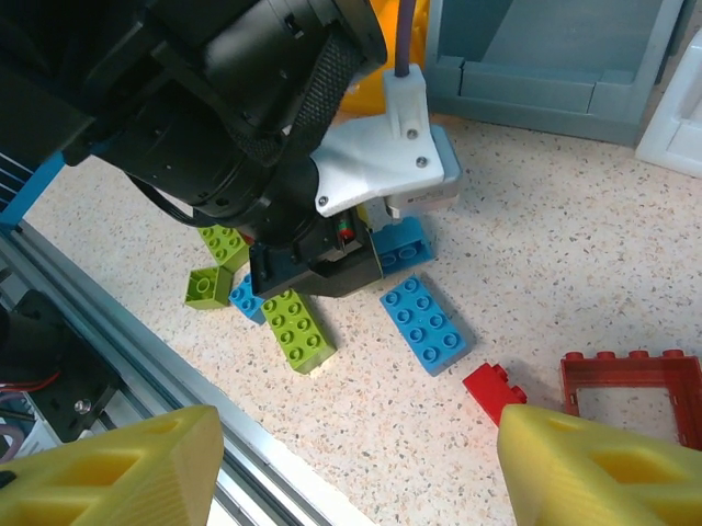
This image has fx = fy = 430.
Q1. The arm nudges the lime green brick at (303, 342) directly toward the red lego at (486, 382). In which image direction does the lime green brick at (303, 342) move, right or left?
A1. right

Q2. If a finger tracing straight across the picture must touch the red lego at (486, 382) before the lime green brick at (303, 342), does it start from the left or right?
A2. right

